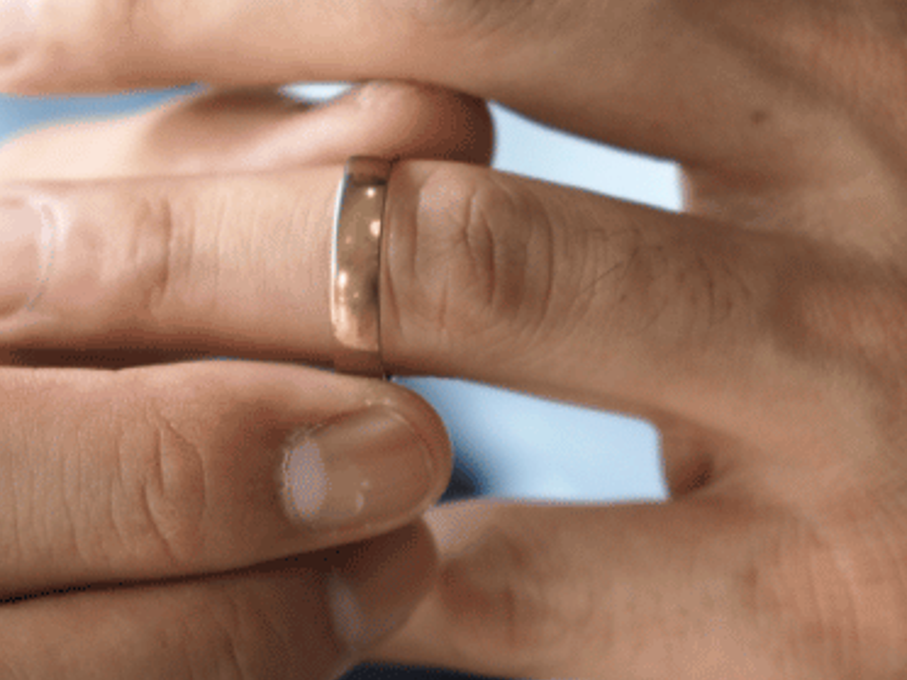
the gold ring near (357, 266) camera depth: 0.179 m
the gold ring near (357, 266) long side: 0.020 m
